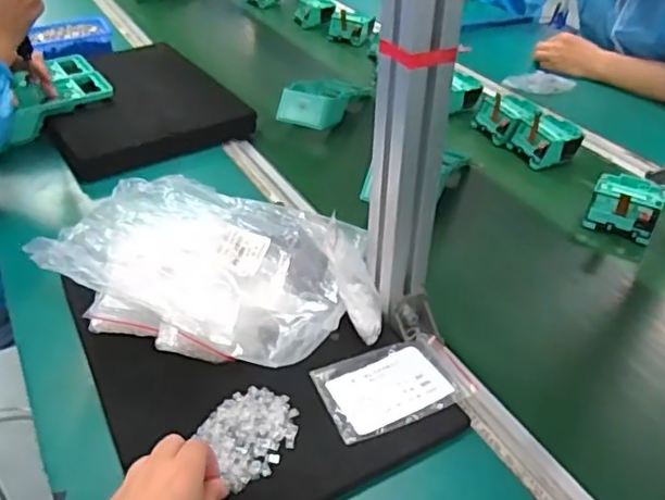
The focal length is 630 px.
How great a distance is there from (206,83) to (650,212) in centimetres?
63.5

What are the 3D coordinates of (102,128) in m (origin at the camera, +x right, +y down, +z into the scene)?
(-0.310, -0.163, 0.846)

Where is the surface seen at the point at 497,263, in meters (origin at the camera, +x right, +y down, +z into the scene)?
(0.184, 0.015, 0.703)

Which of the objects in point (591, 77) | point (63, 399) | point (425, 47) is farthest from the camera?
point (591, 77)

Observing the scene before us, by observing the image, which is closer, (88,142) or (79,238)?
(79,238)

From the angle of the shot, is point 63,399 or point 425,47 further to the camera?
point 63,399

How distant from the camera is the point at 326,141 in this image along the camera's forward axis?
2.990 ft

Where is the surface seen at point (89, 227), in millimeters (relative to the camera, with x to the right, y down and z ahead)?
(-215, -20, 554)

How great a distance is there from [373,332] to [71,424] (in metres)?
0.255

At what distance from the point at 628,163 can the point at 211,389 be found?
642 mm

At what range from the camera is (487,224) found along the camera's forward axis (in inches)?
29.49

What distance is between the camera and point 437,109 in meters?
0.467

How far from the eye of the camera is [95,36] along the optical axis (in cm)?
108.5

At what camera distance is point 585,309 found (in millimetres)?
631

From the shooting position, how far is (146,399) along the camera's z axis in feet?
1.670

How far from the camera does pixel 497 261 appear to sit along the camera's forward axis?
0.704 m

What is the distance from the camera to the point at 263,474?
0.453 metres

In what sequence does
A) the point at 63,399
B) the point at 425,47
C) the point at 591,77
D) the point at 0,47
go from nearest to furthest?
the point at 425,47 < the point at 63,399 < the point at 0,47 < the point at 591,77

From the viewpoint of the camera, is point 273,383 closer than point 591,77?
Yes

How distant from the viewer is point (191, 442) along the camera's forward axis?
1.405ft

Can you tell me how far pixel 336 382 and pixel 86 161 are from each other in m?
0.468

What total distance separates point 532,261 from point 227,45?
1.106 metres

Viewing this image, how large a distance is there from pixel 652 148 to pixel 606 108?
0.100 metres
